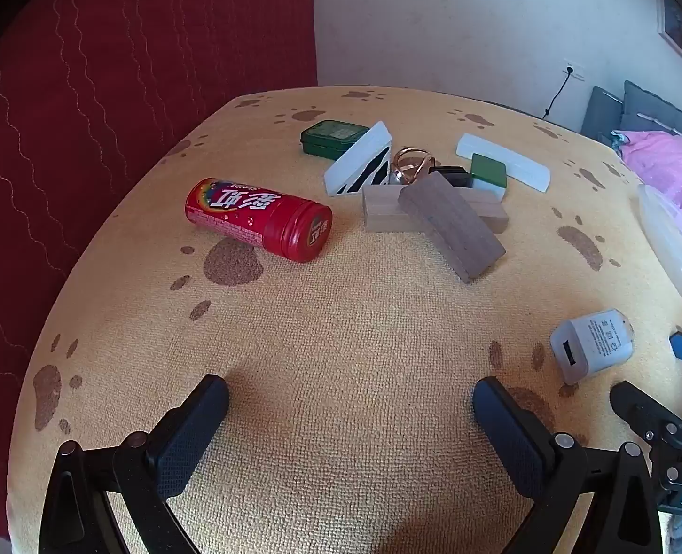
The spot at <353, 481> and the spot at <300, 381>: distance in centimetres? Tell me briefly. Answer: About 4.6cm apart.
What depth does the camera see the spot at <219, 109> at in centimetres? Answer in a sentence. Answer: The depth is 37.9cm.
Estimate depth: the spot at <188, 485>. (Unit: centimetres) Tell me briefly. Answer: About 8.0cm.
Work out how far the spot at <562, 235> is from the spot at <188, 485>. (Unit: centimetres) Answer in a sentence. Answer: My estimate is 27.0cm.
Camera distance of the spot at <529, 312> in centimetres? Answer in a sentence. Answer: I'd say 12.9cm.
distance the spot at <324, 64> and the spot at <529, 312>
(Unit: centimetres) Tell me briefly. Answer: Estimated: 156.3cm.
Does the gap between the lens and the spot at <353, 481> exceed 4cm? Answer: yes
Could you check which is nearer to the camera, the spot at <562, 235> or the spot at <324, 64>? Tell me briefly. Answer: Looks like the spot at <562, 235>.
